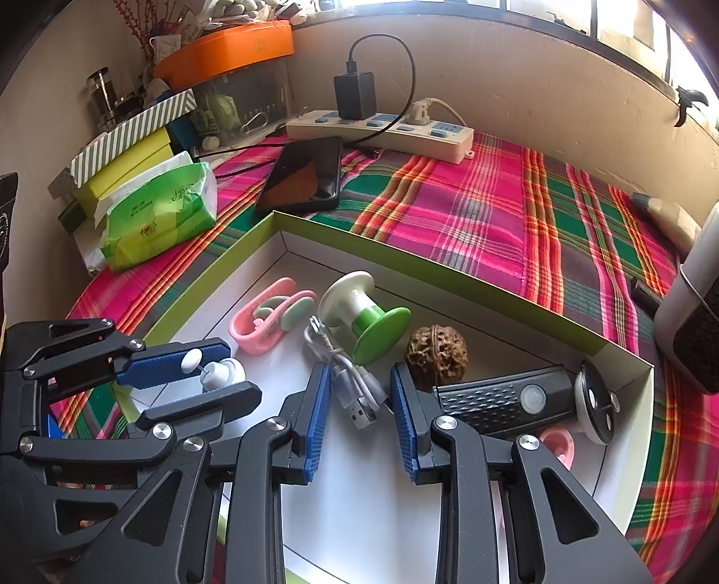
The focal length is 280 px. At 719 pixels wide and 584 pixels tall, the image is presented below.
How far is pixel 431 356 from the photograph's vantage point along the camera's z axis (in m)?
0.11

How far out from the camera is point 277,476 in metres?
0.06

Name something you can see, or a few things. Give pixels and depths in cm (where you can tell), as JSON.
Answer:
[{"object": "black ribbed torch", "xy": [499, 399], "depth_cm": 9.5}, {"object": "coiled white USB cable", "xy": [346, 377]}, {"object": "green-and-white spool", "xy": [364, 309], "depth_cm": 12.3}, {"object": "shallow green-rimmed tray", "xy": [404, 265], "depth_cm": 13.8}, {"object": "walnut", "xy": [436, 351], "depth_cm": 11.2}]

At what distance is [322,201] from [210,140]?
1.148 ft

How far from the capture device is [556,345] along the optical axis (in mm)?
112

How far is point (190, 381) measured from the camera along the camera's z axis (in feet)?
0.44

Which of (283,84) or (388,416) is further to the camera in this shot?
(283,84)

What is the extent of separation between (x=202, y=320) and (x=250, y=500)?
0.403ft

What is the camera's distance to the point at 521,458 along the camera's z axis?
0.190ft

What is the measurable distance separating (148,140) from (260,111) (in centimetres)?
21.9

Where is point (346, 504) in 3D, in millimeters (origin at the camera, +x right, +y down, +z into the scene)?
(-5, 87, 95)

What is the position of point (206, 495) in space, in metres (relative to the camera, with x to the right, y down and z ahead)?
(-0.040, 0.052, 0.052)

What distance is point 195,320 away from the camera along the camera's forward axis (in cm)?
14.1

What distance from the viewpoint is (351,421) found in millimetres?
118

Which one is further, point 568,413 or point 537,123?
point 537,123

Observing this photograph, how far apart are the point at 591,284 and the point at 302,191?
24.9 centimetres

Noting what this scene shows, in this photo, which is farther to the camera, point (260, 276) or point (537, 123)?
point (537, 123)

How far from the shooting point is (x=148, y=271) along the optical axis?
8.00 inches
